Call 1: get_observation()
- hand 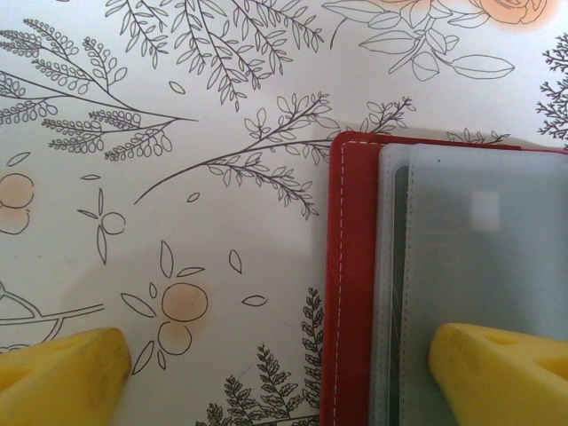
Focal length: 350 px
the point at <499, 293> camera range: 0.093 metres.
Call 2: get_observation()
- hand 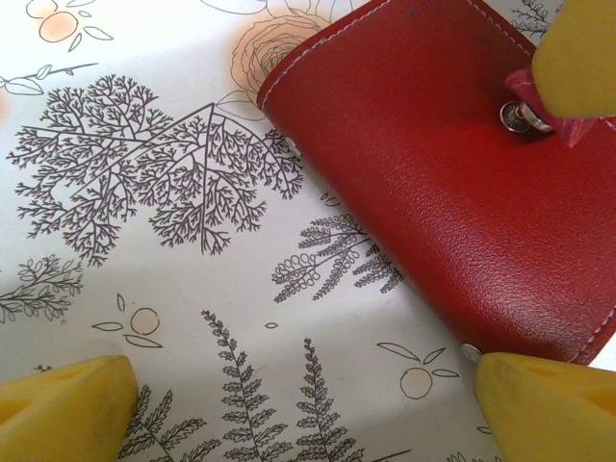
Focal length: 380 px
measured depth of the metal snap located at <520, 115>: 0.095 metres.
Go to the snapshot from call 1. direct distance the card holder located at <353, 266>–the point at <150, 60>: 0.086 metres.
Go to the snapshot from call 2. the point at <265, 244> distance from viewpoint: 0.106 metres.
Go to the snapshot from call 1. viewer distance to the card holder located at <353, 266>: 0.095 metres.
